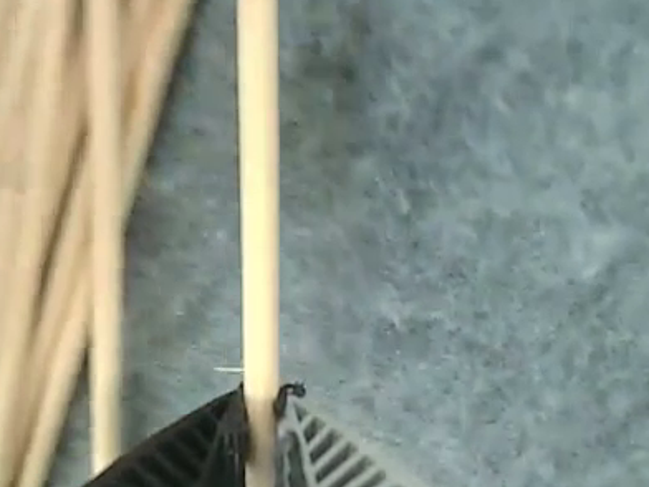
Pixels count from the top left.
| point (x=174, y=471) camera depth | 10.6 cm |
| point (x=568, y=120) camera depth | 13.5 cm |
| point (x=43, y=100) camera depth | 13.8 cm |
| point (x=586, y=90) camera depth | 13.3 cm |
